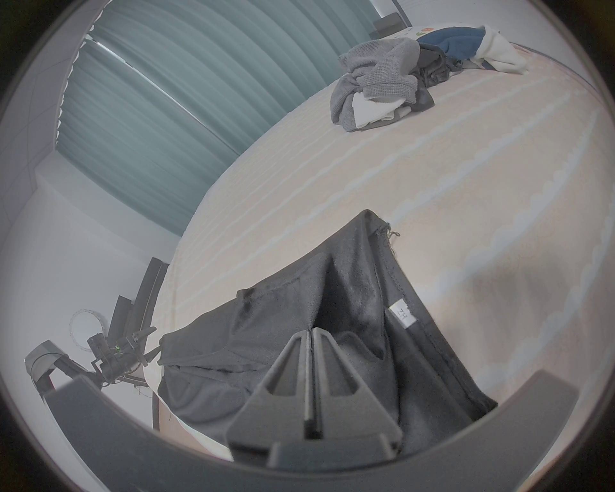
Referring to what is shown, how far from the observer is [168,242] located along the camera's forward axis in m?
2.071

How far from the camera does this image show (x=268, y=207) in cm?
32.1

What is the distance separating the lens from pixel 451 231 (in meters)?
0.110

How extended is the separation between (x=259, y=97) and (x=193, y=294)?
151.6 cm

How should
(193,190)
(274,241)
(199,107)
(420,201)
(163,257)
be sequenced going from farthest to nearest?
(163,257) > (193,190) > (199,107) > (274,241) > (420,201)

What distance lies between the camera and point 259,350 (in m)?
0.148

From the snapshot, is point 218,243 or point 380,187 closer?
point 380,187

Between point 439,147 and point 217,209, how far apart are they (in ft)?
2.411

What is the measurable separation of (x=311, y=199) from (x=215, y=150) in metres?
1.690

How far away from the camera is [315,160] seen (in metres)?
0.297

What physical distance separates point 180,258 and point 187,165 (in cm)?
134.5

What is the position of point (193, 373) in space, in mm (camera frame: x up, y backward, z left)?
(-212, -201, 190)

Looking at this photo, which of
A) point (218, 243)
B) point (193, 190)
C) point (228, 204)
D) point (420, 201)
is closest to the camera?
point (420, 201)

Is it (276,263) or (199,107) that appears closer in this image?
(276,263)

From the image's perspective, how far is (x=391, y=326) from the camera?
0.102 meters

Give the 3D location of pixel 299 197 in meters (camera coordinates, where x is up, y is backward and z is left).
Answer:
(0.080, -0.267, 0.012)

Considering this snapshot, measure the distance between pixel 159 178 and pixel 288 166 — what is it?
2.143m

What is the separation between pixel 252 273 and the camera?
24.8 cm

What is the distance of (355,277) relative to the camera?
12.8cm

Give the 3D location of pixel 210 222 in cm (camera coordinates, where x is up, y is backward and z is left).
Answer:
(9.7, -60.9, 38.8)

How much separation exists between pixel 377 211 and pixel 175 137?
201.6 cm

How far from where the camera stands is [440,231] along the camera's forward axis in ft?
0.382

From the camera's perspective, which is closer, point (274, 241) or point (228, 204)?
point (274, 241)
